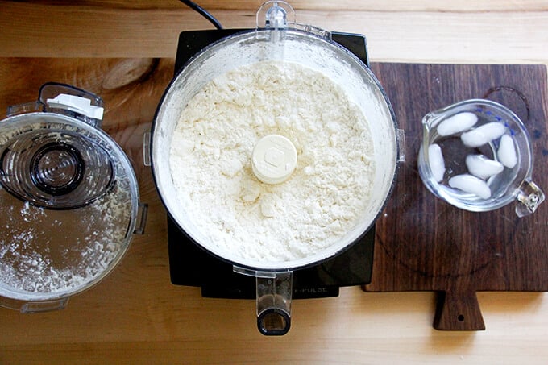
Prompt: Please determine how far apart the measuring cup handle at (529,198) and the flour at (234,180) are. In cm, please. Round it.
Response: approx 29cm

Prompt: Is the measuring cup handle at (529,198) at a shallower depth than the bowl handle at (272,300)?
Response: no

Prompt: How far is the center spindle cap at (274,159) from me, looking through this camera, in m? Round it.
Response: Its depth is about 0.67m.

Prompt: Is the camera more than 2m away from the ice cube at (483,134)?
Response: no

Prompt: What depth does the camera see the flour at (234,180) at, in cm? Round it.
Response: The flour at (234,180) sits about 68cm away.

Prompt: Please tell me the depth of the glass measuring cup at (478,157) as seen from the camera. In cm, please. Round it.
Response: The depth is 75cm.

